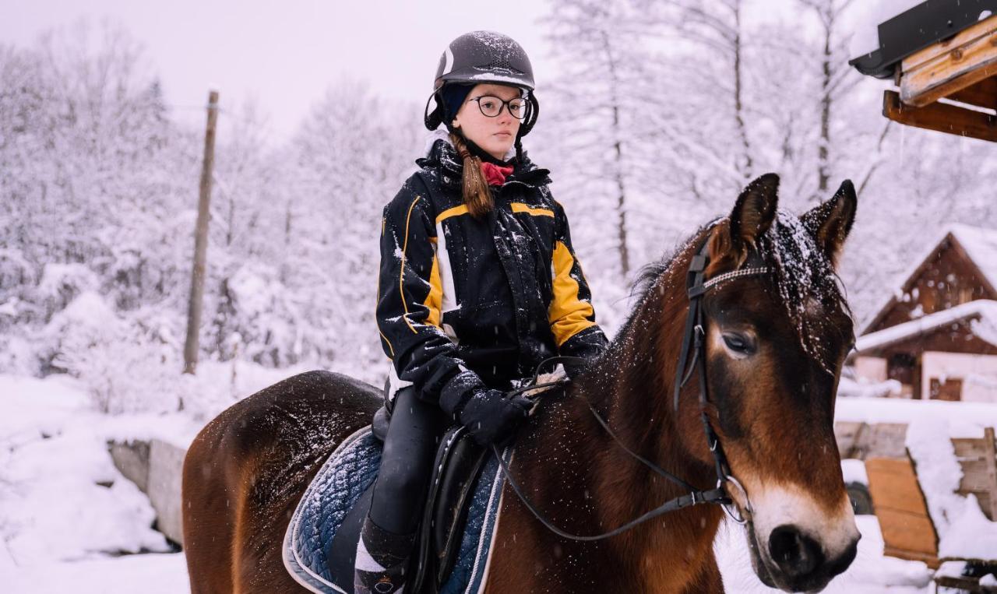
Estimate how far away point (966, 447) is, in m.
5.36
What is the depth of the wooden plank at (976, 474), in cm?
528.5
